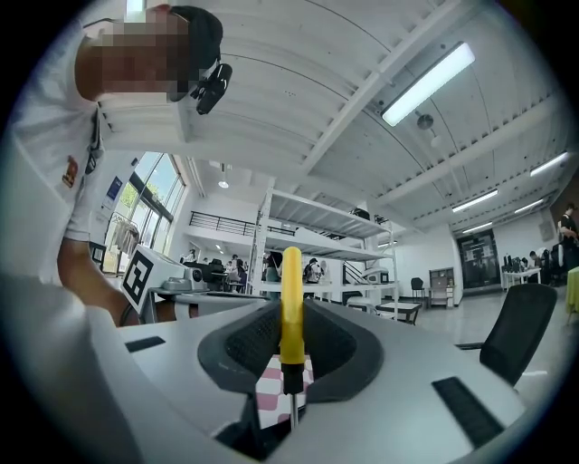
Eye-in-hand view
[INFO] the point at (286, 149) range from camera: 1.98 meters
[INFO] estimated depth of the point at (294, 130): 1.63 meters
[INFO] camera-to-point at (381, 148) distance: 1.66 meters
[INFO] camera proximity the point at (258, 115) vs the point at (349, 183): The point at (258, 115)
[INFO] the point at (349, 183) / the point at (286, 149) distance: 1.42 meters
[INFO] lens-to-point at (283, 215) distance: 1.76 meters
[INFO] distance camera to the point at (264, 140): 1.83 meters
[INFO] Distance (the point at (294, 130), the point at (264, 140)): 0.49 meters
